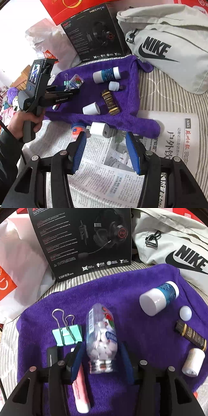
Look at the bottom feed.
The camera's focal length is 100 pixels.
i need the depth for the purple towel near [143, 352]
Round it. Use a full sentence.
In this image, the depth of the purple towel near [143, 352] is roughly 0.11 metres.

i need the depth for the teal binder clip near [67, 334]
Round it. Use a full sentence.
In this image, the depth of the teal binder clip near [67, 334] is roughly 0.13 metres.

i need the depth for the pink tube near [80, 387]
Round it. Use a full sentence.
In this image, the depth of the pink tube near [80, 387] is roughly 0.09 metres.

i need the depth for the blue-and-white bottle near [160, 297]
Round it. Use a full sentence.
In this image, the depth of the blue-and-white bottle near [160, 297] is roughly 0.12 metres.

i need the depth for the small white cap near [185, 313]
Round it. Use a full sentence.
In this image, the depth of the small white cap near [185, 313] is roughly 0.12 metres.

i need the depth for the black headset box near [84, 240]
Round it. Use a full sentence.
In this image, the depth of the black headset box near [84, 240] is roughly 0.17 metres.

